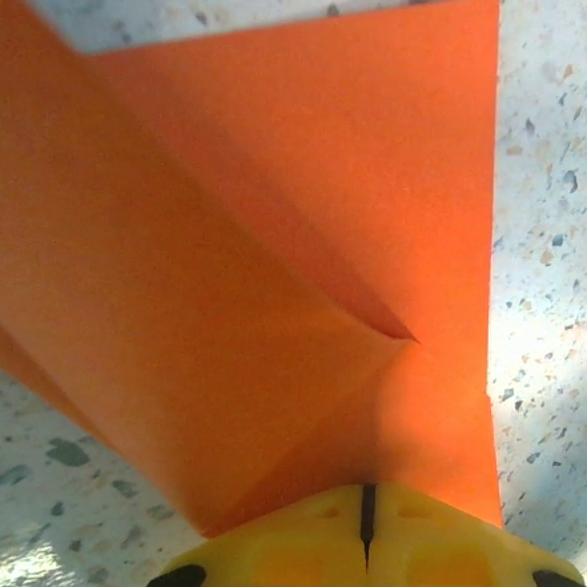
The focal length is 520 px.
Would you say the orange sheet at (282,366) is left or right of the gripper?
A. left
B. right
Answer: A
